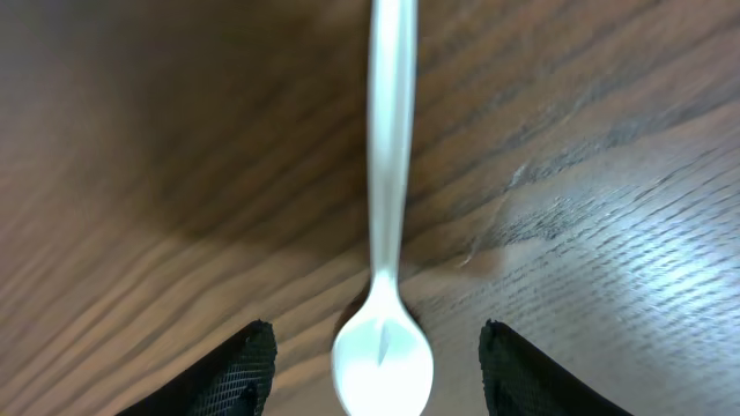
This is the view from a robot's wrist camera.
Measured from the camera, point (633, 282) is 12 centimeters away.
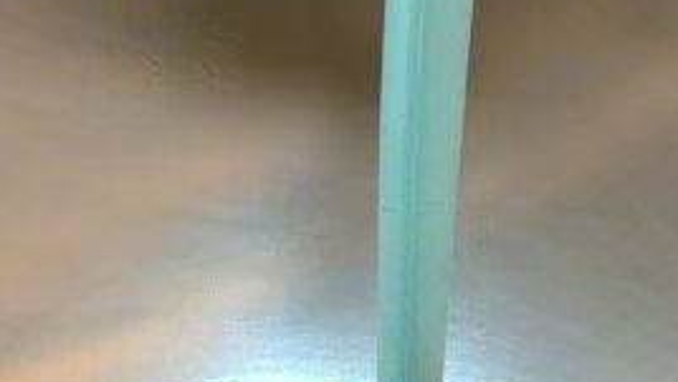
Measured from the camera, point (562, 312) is 16 centimeters away.
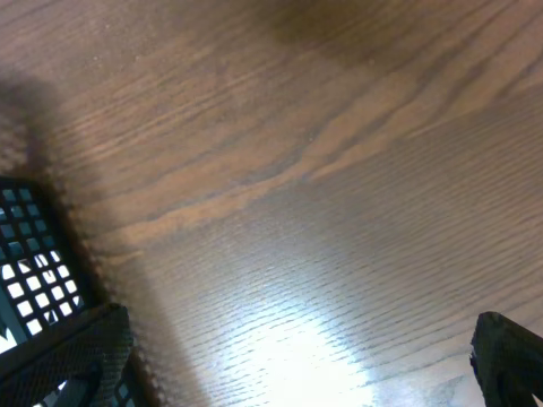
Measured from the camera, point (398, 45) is 25 centimeters away.
